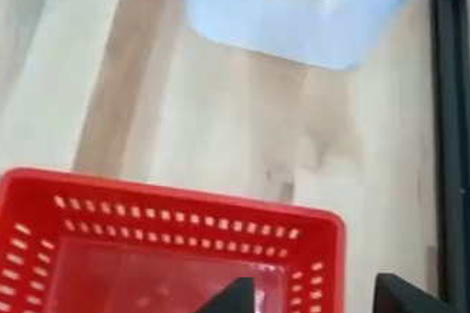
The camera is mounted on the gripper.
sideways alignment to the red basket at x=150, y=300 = 7.5 centimeters left.
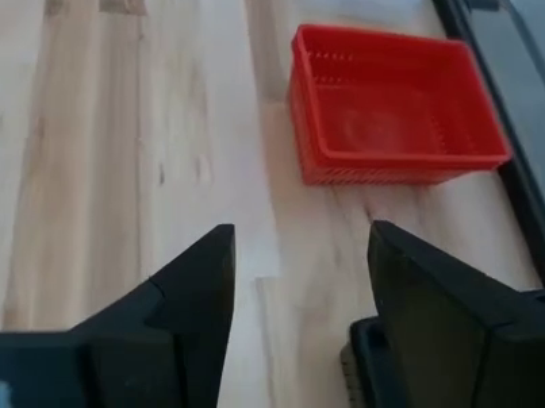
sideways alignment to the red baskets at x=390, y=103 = 10.5 centimeters right.
